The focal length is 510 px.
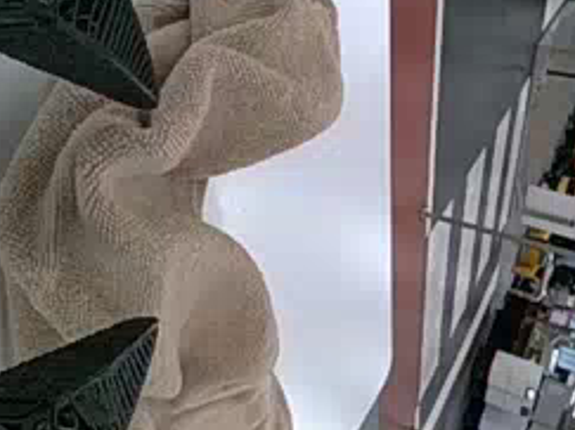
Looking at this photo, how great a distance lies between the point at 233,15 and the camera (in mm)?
293

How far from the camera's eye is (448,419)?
6.491 meters

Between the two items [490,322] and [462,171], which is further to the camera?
[490,322]

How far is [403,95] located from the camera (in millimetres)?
2730

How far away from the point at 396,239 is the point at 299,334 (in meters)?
2.804

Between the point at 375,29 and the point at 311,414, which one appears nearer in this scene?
the point at 375,29

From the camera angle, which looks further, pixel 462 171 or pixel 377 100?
pixel 462 171

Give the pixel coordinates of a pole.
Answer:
[488,227]

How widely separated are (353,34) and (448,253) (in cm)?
426.6

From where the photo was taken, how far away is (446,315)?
4931mm

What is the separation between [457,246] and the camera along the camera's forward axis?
4.672 metres

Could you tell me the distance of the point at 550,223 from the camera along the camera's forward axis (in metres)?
6.921

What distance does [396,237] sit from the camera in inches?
127.39

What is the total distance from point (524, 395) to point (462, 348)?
6.122 feet

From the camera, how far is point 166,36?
296 millimetres

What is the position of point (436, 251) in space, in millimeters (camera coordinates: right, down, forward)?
(1231, 303, 4107)

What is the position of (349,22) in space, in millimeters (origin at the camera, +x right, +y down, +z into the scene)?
(54, -166, 436)

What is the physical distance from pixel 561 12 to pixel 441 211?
4.417 meters
